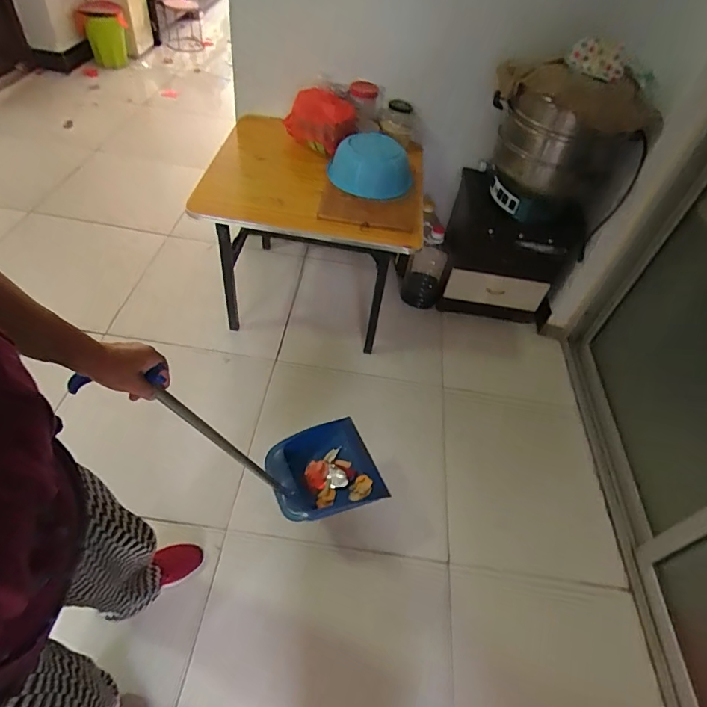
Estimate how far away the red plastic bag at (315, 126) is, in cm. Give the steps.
Edges: (294, 100), (355, 131)
Real span ≈ 22.5 cm
Apparent span = sqrt((355 - 294)^2 + (131 - 100)^2) = 68 px
Focal length ≈ 460 px
Distance = focal length * real span / apparent span = 460 * 22.5 / 68 = 152.2 cm
